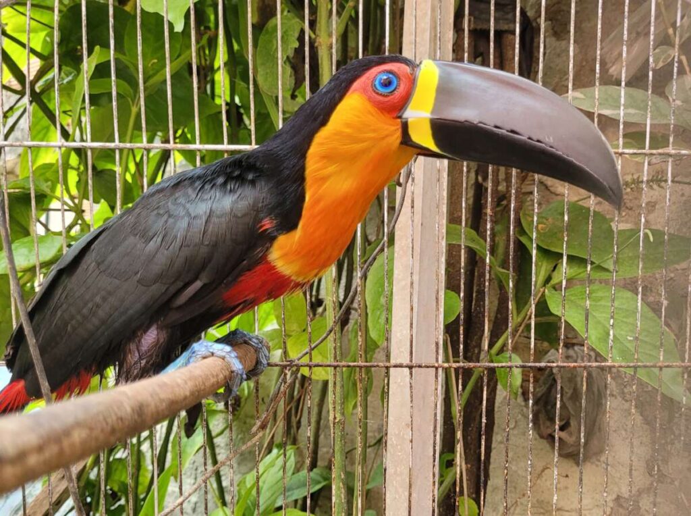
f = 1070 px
At full length, the green leaf @ [623, 331] measures close to 12 cm.
